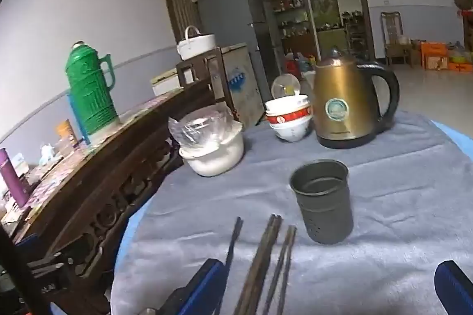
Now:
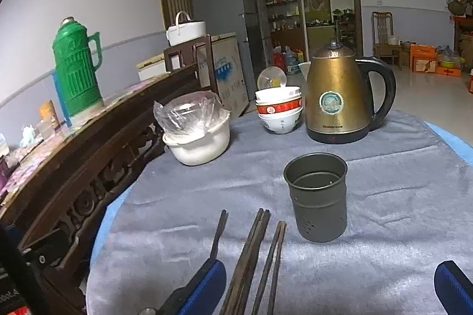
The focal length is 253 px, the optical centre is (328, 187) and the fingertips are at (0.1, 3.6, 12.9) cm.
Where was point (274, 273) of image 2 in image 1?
[284, 274]
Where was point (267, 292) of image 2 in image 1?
[277, 291]
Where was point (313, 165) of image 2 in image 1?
[316, 172]
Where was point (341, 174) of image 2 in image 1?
[343, 179]
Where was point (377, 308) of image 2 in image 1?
[379, 305]
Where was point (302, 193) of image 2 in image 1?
[307, 199]
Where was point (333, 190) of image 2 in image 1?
[335, 195]
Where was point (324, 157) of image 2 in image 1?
[326, 164]
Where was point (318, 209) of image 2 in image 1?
[322, 213]
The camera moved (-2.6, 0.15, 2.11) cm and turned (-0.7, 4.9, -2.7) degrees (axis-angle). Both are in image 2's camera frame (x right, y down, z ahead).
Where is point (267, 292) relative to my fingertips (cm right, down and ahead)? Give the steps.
Same point in image 1: (277, 291)
Lens distortion: too large to triangulate
Estimated depth: about 29.8 cm
Right of the camera: about -7.8 cm
Down from the camera: about 13.4 cm
From the fingertips = (right, down, depth) - fingertips = (-7.8, 13.4, 29.8) - (0.1, 3.6, 12.9) = (-7.9, 9.8, 16.9) cm
If I closed now, would that point be between the fingertips? no
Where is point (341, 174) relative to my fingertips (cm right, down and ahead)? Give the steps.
Same point in image 1: (343, 179)
Lens distortion: small
Corrected for the turn = (343, 179) rotated by (0.7, -4.9, 2.7) degrees = (322, 176)
Shift in x = 322 - 341 = -19 px
Pixels from centre = 322 - 328 = -6 px
Depth = (focal length * move right - pixels from centre * move ahead) / shift = (253 * (-2.6) - (-6) * 2.11) / (-19) = (-657.8 - (-12.66)) / (-19) = -645.14 / (-19) = 34.0 cm
Right of the camera = (x - centre x) * depth / focal length = (341 - 328) * 34.0 / 253 = 1.7 cm
Down from the camera = (y - centre y) * depth / focal length = (174 - 187) * 34.0 / 253 = -1.7 cm
From the fingertips = (right, down, depth) - fingertips = (1.7, -1.7, 34.0) - (0.1, 3.6, 12.9) = (1.6, -5.3, 21.1) cm
If I closed now, would that point be between the fingertips? no
